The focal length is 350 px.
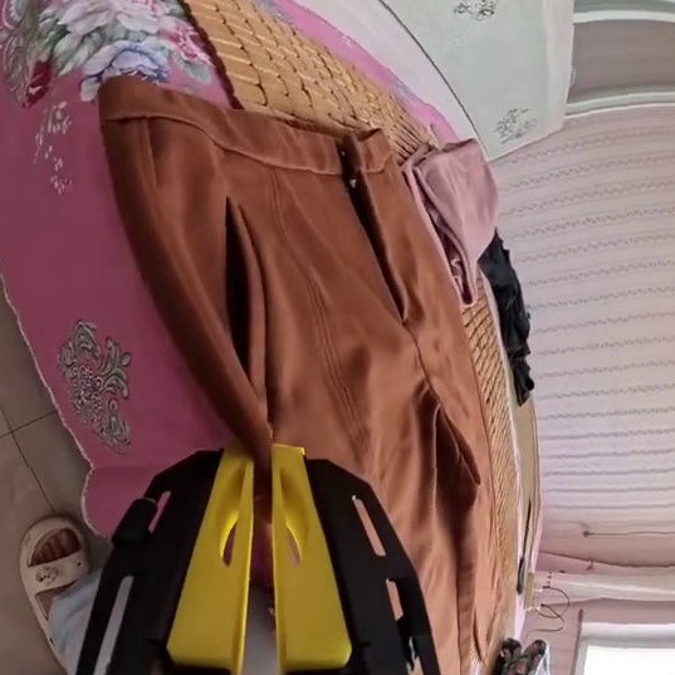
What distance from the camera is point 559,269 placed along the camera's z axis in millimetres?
1717

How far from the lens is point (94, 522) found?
0.298 metres

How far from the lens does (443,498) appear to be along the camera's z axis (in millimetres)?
370

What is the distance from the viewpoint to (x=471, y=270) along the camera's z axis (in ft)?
1.893

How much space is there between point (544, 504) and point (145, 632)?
2585 millimetres

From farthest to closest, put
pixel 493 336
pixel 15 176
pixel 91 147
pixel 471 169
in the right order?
pixel 493 336 > pixel 471 169 > pixel 15 176 > pixel 91 147

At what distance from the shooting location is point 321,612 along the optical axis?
0.186 feet

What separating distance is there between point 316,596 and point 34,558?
0.580m

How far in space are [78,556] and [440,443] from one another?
545 millimetres

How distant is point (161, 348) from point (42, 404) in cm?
47.1

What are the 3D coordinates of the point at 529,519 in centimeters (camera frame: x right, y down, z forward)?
(92.2, 75.1, 136.7)

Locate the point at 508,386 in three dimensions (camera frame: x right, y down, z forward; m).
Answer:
(0.530, 0.123, 1.040)

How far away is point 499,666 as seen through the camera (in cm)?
72.0

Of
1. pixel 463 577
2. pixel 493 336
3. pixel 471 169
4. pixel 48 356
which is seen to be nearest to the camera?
pixel 48 356

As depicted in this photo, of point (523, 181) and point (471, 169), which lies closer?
point (471, 169)

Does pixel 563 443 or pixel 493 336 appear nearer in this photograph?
pixel 493 336

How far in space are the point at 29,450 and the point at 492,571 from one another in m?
0.956

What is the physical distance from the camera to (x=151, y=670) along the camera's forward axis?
0.037 m

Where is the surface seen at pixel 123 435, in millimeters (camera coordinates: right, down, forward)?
(-165, 69, 232)

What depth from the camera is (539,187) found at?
1660 millimetres

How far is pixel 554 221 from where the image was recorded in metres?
1.671

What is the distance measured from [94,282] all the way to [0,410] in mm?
428

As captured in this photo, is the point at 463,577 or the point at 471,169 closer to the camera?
the point at 463,577
